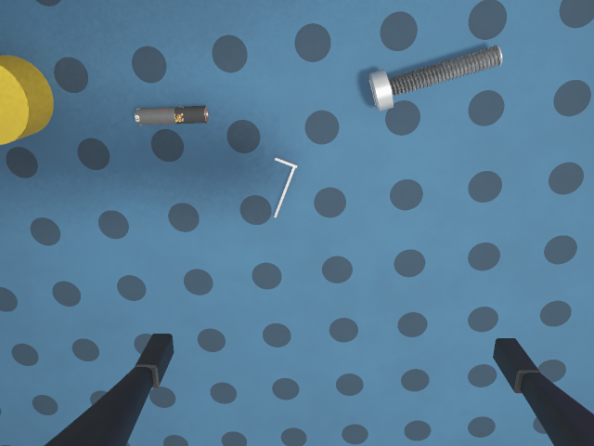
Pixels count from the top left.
Give me the depth of the bolt @ (430,75).
Answer:
0.280 meters
Depth of the spot at (123,26) from the viewer?
Answer:
0.293 meters
how far apart the hex key @ (287,183) and the cylinder @ (22,99)
Answer:
0.163 meters
How far into the scene is the cylinder @ (22,99), counting from the camera?
Answer:
0.283 meters
The hex key @ (287,183) closer than 0.45 meters to the lens? Answer yes or no.
Answer:
yes
From where the camera stands, is the spot at (536,441) or the spot at (63,1) closer?
Answer:
the spot at (63,1)
How far apart, point to point, are the battery @ (172,115) and the bolt @ (430,75)?
Answer:
0.155 meters
Where along the depth axis is the battery @ (172,115), counting from the camera?
Answer:
0.301 meters
